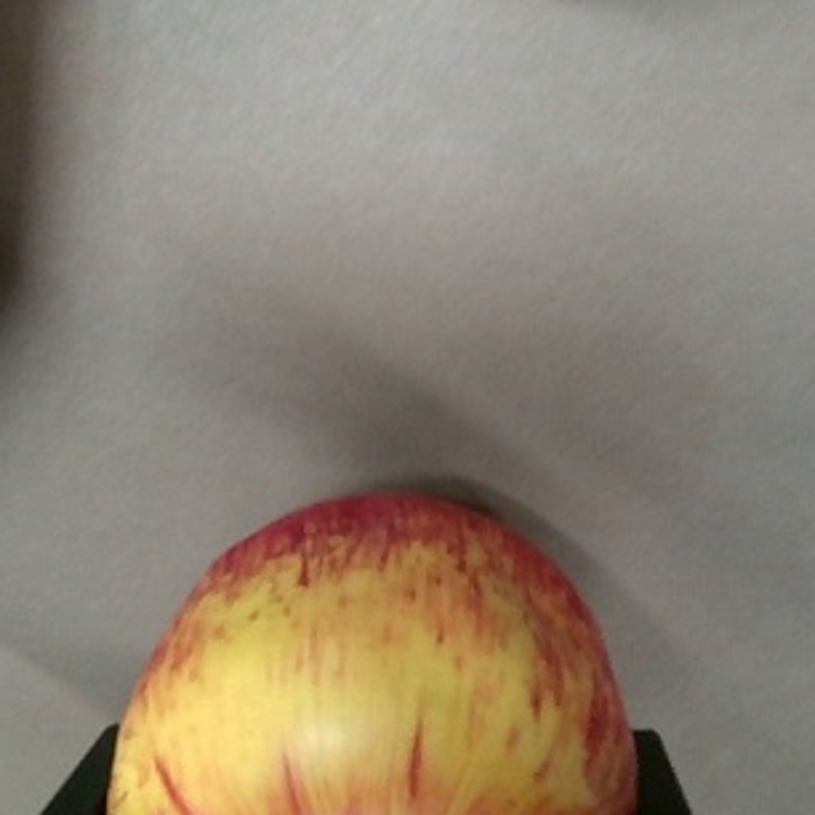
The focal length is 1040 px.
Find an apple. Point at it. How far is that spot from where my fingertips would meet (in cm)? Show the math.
Where the fingertips would meet: pixel (380, 806), depth ≈ 16.4 cm
Apple: pixel (374, 771), depth ≈ 10.9 cm
Forward = object depth − fingertip depth = 10.9 − 16.4 = -5.5 cm
Right of the fingertips ≈ 0.3 cm
Down from the fingertips ≈ -2.5 cm
Total distance = √(forward² + right² + down²) = √((-5.5)² + 0.3² + (-2.5)²) = 6.0 cm
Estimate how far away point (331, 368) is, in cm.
16.7
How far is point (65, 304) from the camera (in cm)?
16.7
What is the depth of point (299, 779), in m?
0.109
